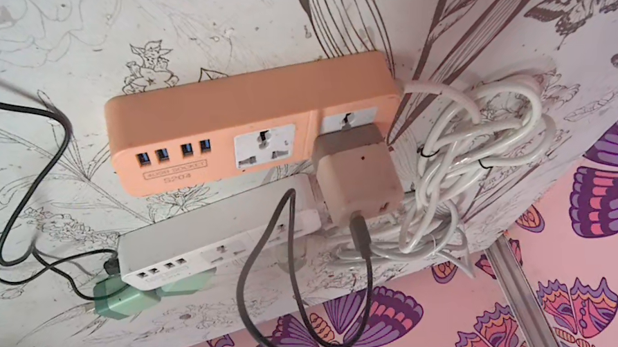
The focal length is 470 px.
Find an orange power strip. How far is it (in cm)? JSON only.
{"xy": [233, 126], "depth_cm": 24.0}
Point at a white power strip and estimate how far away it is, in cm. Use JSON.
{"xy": [205, 238], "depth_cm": 35.6}
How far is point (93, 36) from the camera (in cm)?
20.6
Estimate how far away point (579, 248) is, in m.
0.657
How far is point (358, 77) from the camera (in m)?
0.264
